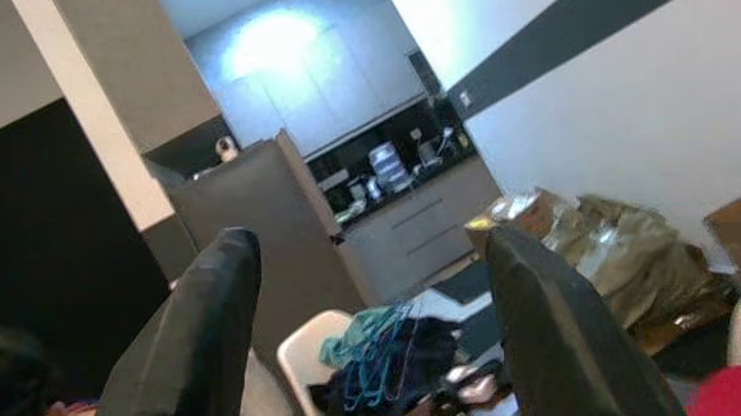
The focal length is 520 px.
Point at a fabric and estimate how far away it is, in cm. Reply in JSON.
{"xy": [371, 322], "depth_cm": 136.7}
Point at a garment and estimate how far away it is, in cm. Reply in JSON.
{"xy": [416, 350], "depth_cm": 123.4}
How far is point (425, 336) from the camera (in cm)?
126.5
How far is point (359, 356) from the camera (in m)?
1.29
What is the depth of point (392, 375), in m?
1.22
